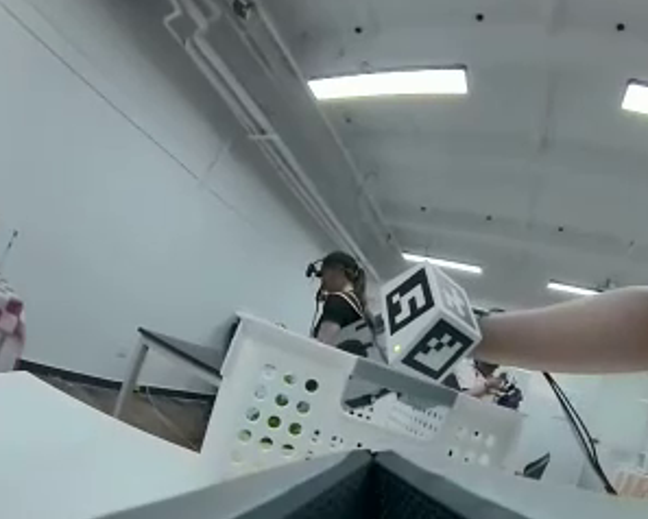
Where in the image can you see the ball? This photo doesn't show any ball.
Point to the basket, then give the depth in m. [334, 408], 0.21 meters
